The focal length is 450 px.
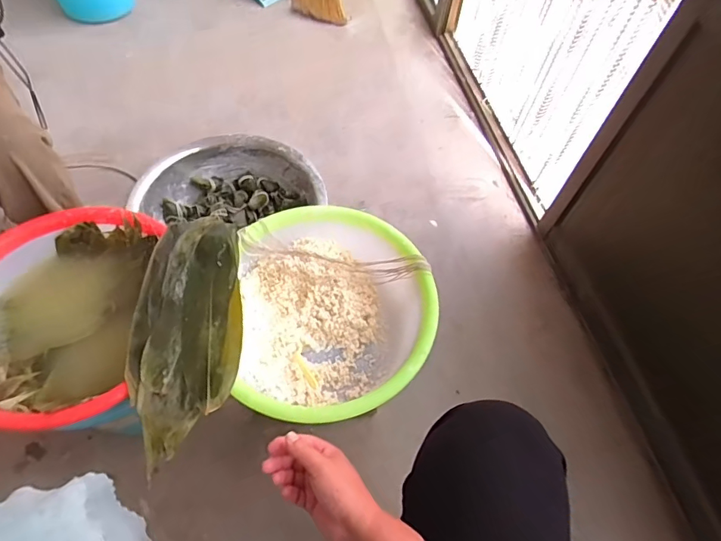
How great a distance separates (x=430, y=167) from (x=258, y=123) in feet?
1.73

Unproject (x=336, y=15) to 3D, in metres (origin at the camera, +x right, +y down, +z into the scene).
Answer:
(-0.080, -0.872, 1.532)

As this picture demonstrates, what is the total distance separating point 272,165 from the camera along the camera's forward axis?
3.775 ft

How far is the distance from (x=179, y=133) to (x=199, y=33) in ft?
1.45

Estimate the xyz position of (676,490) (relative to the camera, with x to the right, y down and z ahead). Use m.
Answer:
(0.535, 0.373, 0.761)

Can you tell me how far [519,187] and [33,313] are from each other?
105.6 centimetres

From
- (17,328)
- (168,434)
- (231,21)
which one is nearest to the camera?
(168,434)

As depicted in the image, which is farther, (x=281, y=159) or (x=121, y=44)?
(x=121, y=44)

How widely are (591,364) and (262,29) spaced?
1432mm

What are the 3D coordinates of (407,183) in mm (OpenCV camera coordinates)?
(132, -243, 1245)

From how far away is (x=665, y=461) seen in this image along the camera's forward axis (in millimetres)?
767

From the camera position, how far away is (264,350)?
2.408 ft

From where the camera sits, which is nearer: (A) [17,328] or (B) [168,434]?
(B) [168,434]

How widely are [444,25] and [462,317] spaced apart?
38.34 inches

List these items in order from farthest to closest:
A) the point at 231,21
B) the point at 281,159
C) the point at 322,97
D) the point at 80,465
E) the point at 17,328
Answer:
1. the point at 231,21
2. the point at 322,97
3. the point at 281,159
4. the point at 80,465
5. the point at 17,328

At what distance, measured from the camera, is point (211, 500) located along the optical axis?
83.9 cm

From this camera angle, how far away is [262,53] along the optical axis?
1471 mm

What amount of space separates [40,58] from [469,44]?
4.350ft

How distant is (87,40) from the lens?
149.1cm

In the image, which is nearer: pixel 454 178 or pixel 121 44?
pixel 454 178

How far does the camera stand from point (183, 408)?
23.70 inches

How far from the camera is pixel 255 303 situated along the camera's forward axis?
30.02 inches

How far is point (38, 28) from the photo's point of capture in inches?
59.37
